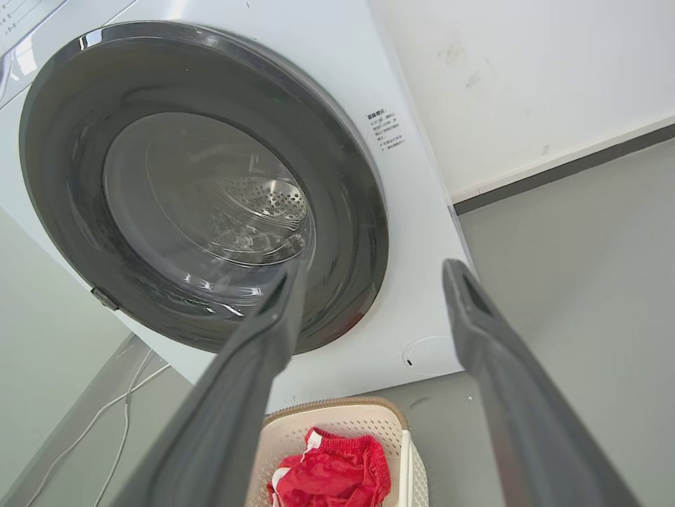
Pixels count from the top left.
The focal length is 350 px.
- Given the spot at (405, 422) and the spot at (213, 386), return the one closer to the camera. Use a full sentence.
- Looking at the spot at (405, 422) and the spot at (213, 386), what sits nearer the lens is the spot at (213, 386).
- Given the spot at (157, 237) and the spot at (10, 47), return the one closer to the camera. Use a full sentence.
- Looking at the spot at (157, 237) and the spot at (10, 47), what sits nearer the lens is the spot at (10, 47).
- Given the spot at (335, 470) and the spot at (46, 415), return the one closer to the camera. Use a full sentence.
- Looking at the spot at (335, 470) and the spot at (46, 415), what sits nearer the lens is the spot at (335, 470).
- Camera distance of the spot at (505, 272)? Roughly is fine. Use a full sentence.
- The z-distance from the camera to the spot at (505, 272) is 81cm.
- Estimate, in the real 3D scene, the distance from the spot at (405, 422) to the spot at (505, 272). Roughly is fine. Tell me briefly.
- Straight-line distance, the spot at (405, 422) to the spot at (505, 272): 49cm.
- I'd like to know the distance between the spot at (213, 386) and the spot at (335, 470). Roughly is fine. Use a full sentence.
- The straight-line distance between the spot at (213, 386) and the spot at (335, 470) is 57cm.
